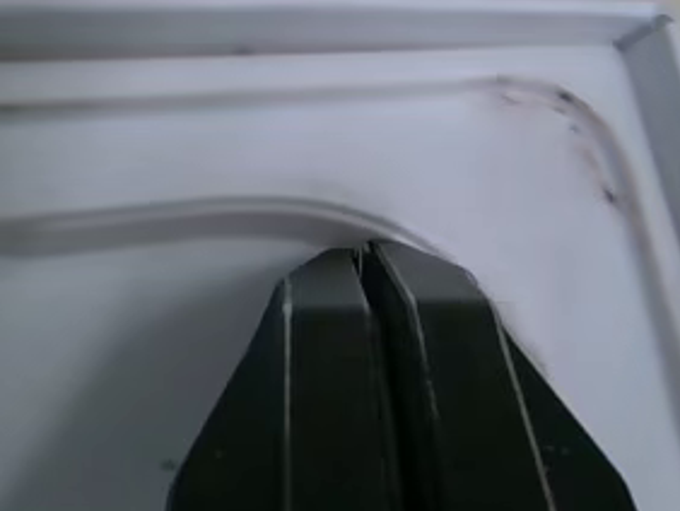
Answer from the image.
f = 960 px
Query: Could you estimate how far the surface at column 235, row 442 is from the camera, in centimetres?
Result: About 6.5 cm
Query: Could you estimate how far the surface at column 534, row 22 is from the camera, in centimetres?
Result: About 11.6 cm
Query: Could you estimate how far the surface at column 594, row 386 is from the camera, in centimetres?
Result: About 11.3 cm
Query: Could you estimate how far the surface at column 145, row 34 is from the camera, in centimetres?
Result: About 9.1 cm
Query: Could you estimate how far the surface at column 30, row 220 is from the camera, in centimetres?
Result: About 8.4 cm
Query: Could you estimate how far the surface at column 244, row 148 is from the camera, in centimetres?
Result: About 9.6 cm
